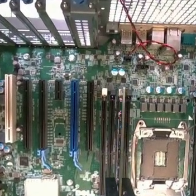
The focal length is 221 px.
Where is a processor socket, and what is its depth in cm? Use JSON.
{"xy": [160, 156], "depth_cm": 29.5}
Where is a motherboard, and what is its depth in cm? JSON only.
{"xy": [56, 136], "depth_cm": 29.3}
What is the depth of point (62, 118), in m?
0.29
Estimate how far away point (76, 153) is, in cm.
28.7
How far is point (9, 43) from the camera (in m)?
0.28
